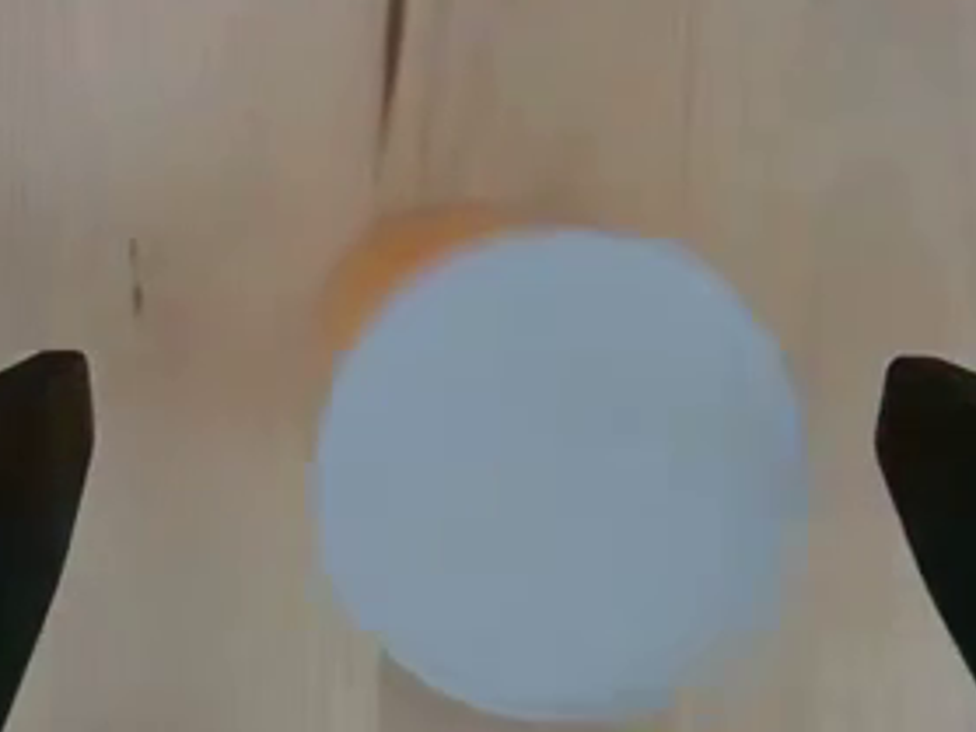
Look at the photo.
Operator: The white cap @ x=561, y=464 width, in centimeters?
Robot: 4.5 centimeters or so.
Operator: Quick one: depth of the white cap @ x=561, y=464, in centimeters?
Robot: It's about 10.2 centimeters away.
